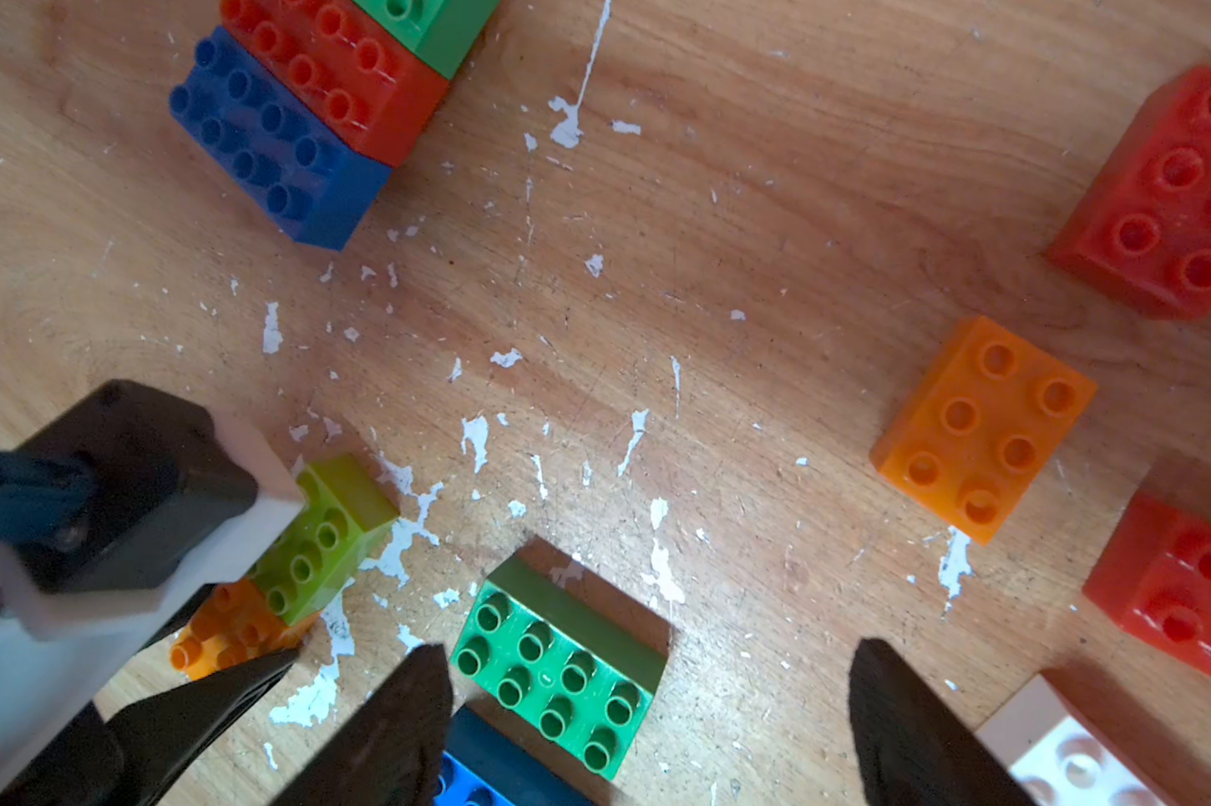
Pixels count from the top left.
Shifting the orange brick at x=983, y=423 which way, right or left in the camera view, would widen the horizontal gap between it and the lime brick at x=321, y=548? Right
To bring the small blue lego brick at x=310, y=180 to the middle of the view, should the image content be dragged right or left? Right
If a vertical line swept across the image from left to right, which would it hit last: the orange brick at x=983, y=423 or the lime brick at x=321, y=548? The orange brick
